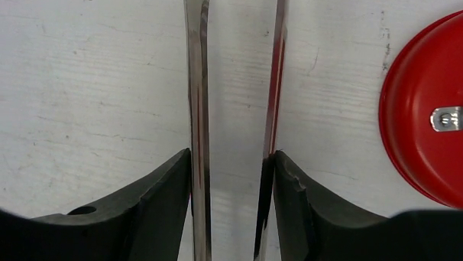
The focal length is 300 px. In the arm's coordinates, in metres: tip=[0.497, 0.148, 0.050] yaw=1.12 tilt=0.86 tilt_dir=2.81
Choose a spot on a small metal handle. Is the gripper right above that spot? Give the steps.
Small metal handle: at (457, 118)
Going straight down, the gripper lands at: (241, 150)
Gap right in the picture ≈ 0.106 m
Gap up in the picture ≈ 0.021 m
Picture right, in the arm's axes = (cos(yaw), sin(yaw)) = (cos(1.12), sin(1.12)) = (0.436, 0.900)
Picture up, in the arm's axes = (-sin(yaw), cos(yaw)) = (-0.900, 0.436)
Move = gap right × picture right + gap up × picture up = 0.106 × (0.436, 0.900) + 0.021 × (-0.900, 0.436) = (0.027, 0.105) m
New position = tip + move = (0.497, 0.148) + (0.027, 0.105) = (0.524, 0.253) m
Length of the move = √(0.027² + 0.105²) = 0.108 m
Lined up (within 0.02 m)? 0.108 ≥ 0.02, so no
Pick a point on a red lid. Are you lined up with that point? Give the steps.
Red lid: at (440, 70)
Going straight down, the gripper lands at: (241, 150)
Gap right in the picture ≈ 0.100 m
Gap up in the picture ≈ 0.044 m
Picture right, in the arm's axes = (cos(yaw), sin(yaw)) = (cos(1.12), sin(1.12)) = (0.436, 0.900)
Picture up, in the arm's axes = (-sin(yaw), cos(yaw)) = (-0.900, 0.436)
Move = gap right × picture right + gap up × picture up = 0.100 × (0.436, 0.900) + 0.044 × (-0.900, 0.436) = (0.004, 0.109) m
New position = tip + move = (0.497, 0.148) + (0.004, 0.109) = (0.501, 0.257) m
Length of the move = √(0.004² + 0.109²) = 0.109 m
Lined up (within 0.02 m)? 0.109 ≥ 0.02, so no
